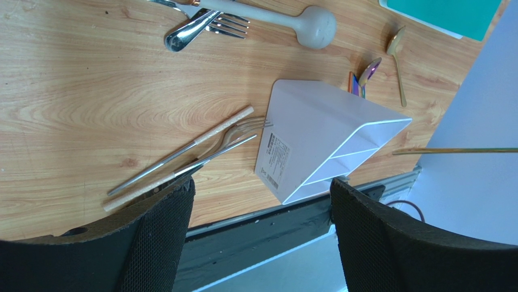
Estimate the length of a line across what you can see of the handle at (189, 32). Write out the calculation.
Physical size: about 5.9 cm
Endpoints: (167, 47), (220, 13)
Apparent size = sqrt((220 - 167)^2 + (47 - 13)^2) = 63 px
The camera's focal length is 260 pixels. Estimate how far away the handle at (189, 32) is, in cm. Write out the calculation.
Distance from the camera = focal length * physical size / apparent size = 260 * 5.9 / 63 = 24.3 cm
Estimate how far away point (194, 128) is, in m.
0.296
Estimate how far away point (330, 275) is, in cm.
80.6
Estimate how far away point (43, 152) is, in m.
0.223
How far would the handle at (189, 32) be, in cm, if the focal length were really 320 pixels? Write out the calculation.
Distance from the camera = focal length * physical size / apparent size = 320 * 5.9 / 63 = 30.0 cm
